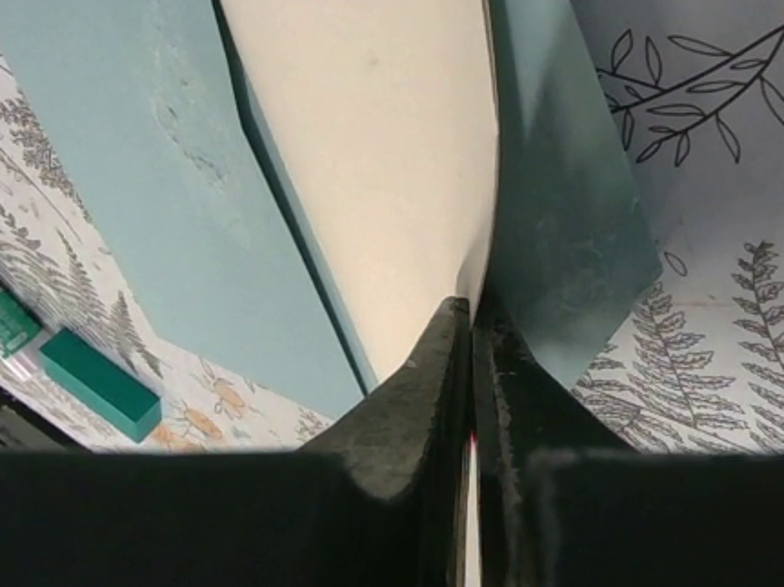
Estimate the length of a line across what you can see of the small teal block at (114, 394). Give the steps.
Physical span ~ 5.4 cm
Endpoints: (46, 343), (155, 425)
Span in pixels = sqrt((155 - 46)**2 + (425 - 343)**2) = 136 px
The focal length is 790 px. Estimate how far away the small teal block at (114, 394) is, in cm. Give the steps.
Distance = focal length * physical span / span in pixels = 790 * 5.4 / 136 = 31.4 cm
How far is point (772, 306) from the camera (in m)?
0.123
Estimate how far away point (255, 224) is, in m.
0.185
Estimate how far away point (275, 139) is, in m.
0.158
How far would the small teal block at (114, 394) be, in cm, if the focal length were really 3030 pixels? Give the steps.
Distance = focal length * physical span / span in pixels = 3030 * 5.4 / 136 = 120.3 cm
